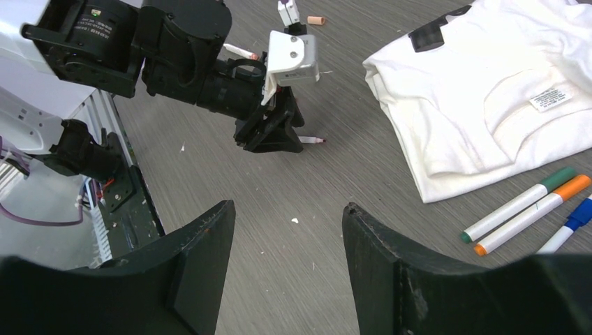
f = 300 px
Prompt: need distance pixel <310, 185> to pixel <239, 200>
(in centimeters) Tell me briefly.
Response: A string stretched from pixel <310, 185> to pixel <239, 200> would measure 11.7 centimeters.

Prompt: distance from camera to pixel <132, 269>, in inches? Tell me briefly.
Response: The depth of pixel <132, 269> is 2.7 inches.

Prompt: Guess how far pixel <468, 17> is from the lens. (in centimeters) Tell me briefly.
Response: The estimated depth of pixel <468, 17> from the camera is 37.2 centimeters.

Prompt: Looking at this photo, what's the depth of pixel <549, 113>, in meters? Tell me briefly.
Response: From the viewpoint of this photo, pixel <549, 113> is 0.307 meters away.

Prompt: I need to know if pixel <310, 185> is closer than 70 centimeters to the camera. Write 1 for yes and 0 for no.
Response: 1

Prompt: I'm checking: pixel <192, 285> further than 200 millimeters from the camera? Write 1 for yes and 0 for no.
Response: 0

